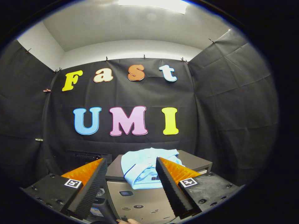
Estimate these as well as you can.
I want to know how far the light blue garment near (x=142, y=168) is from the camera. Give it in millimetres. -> That's 295 mm.
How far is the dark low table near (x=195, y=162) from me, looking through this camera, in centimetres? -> Roughly 35.5 cm.
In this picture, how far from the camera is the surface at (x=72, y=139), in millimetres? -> The camera is 792 mm from the surface at (x=72, y=139).
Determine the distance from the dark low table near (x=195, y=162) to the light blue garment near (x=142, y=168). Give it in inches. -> Estimated: 9.2 in.
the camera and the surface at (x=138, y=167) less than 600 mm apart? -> Yes
